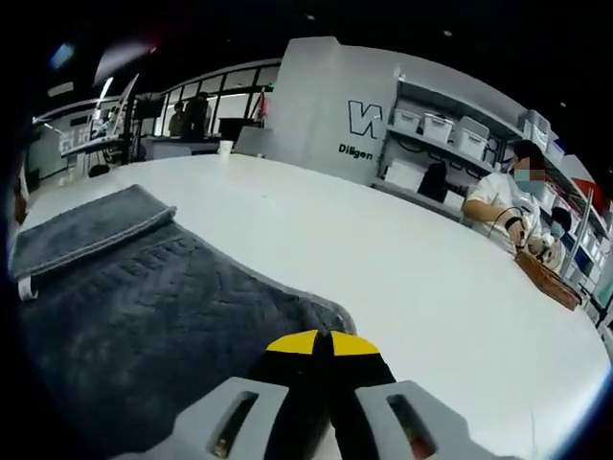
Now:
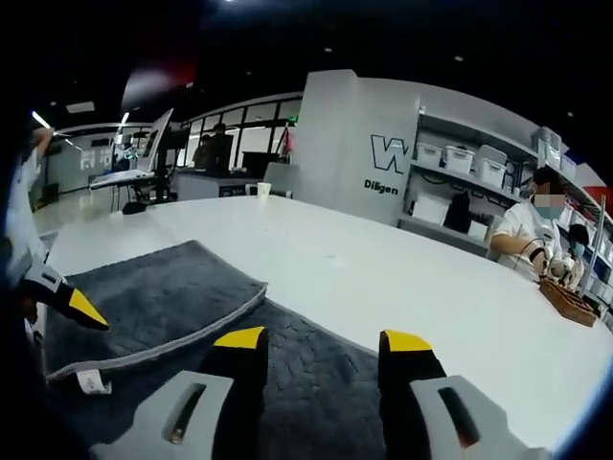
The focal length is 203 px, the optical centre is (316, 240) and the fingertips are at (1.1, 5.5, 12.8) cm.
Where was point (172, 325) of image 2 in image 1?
[90, 242]
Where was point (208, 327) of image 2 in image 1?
[109, 238]
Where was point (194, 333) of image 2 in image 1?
[97, 242]
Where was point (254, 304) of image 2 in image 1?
[155, 223]
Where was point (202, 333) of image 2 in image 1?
[104, 243]
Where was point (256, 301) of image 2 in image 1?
[158, 220]
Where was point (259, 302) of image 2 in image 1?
[162, 222]
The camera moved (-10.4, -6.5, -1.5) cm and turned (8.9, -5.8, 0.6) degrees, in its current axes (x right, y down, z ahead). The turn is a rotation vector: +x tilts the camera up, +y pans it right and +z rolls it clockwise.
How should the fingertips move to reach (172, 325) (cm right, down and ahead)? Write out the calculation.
Match in image 1: (90, 242)
Lens distortion: too large to triangulate
Depth by eye ≈ 16.3 cm
Right of the camera ≈ -15.5 cm
Down from the camera ≈ 9.2 cm
Offset = (right, down, depth) − fingertips = (-15.5, 9.2, 16.3) − (1.1, 5.5, 12.8) = (-16.6, 3.7, 3.5) cm
Between the fingers? no
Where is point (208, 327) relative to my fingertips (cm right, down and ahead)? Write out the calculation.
Match in image 1: (109, 238)
Lens distortion: too large to triangulate
Depth by eye ≈ 16.8 cm
Right of the camera ≈ -10.8 cm
Down from the camera ≈ 8.7 cm
Offset = (right, down, depth) − fingertips = (-10.8, 8.7, 16.8) − (1.1, 5.5, 12.8) = (-11.9, 3.2, 4.0) cm
Between the fingers? no
